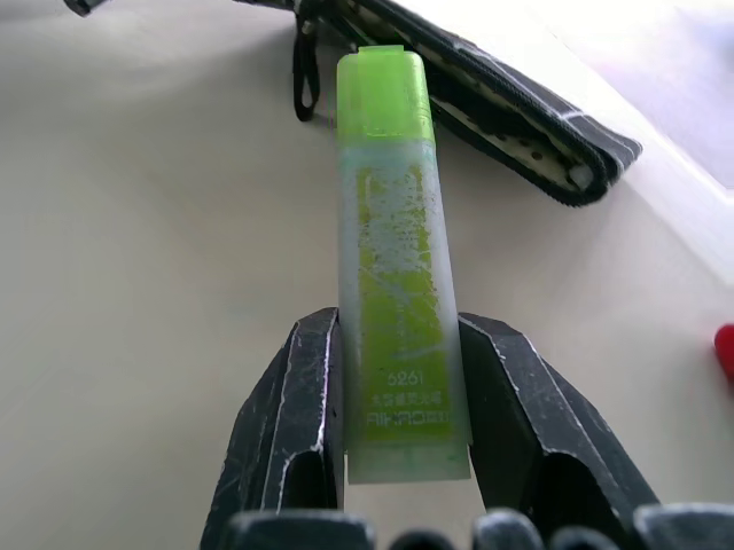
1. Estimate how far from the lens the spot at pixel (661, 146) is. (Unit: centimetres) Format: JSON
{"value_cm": 25.2}
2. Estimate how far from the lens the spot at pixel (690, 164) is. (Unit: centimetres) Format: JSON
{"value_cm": 24.5}
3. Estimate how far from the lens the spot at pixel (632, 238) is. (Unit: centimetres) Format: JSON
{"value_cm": 20.5}
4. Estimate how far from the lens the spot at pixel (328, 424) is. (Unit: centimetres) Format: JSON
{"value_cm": 6.2}
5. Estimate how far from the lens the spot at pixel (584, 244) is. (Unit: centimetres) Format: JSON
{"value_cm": 19.7}
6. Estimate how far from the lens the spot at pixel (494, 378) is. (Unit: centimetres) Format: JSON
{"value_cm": 7.0}
